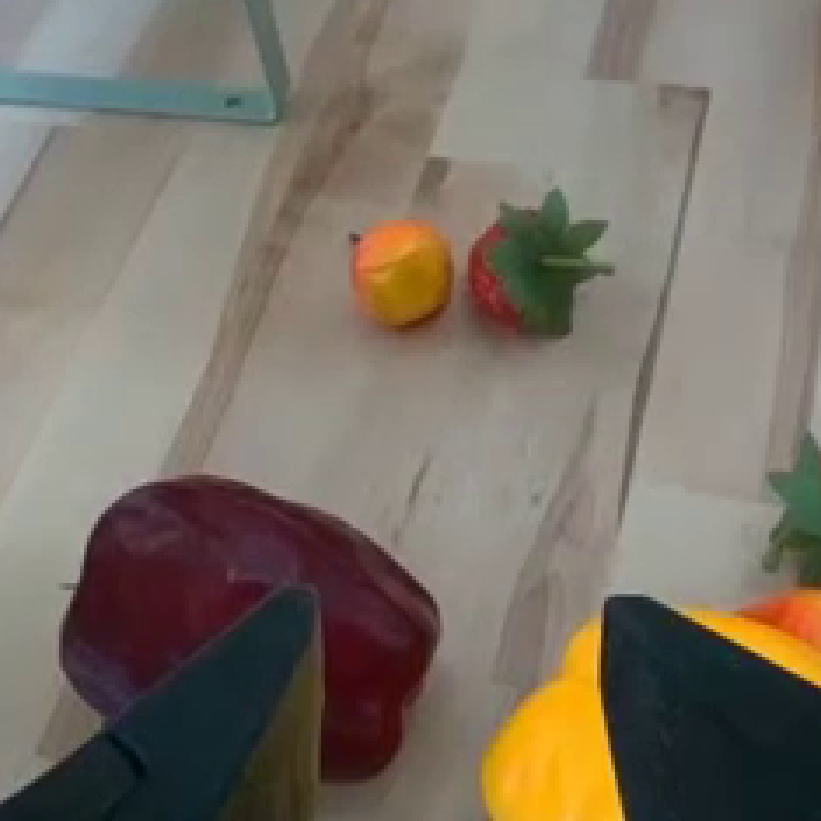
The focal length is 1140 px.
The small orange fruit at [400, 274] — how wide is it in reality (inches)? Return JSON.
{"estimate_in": 1.1}
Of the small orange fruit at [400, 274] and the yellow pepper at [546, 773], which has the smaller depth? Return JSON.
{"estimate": "yellow pepper"}
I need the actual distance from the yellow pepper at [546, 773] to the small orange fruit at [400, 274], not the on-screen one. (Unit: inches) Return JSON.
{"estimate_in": 6.4}
